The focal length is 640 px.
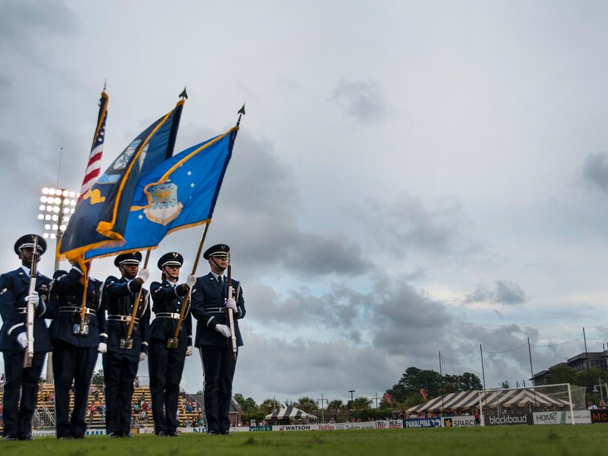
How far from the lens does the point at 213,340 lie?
10.0 m

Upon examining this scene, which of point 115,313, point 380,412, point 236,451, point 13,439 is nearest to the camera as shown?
point 236,451

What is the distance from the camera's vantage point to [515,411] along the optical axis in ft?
93.4

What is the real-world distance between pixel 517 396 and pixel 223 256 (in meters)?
23.4

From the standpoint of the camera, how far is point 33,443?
7401 mm

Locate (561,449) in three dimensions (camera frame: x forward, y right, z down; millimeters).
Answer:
(4047, 1642, 1412)

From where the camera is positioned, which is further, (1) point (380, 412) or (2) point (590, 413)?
(1) point (380, 412)

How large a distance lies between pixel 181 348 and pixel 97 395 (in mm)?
22173

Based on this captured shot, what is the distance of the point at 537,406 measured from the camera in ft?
91.1

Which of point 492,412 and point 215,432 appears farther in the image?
point 492,412

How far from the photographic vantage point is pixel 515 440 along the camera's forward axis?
18.8 ft

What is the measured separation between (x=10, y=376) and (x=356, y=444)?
549 cm

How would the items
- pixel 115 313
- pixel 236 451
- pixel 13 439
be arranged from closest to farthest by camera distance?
pixel 236 451
pixel 13 439
pixel 115 313

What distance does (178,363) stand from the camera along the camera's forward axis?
34.4ft

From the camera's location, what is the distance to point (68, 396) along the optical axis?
925cm

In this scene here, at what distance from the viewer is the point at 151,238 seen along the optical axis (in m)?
10.3

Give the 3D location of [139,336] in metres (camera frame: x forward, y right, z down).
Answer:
(10.18, -2.62, 1.74)

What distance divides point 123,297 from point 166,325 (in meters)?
0.85

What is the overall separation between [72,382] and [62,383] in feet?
1.55

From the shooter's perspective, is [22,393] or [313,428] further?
[313,428]

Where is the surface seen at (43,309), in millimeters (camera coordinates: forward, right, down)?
(8962, -3659, 1143)

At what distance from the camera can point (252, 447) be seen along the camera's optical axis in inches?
214

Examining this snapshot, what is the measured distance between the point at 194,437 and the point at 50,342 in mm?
2461
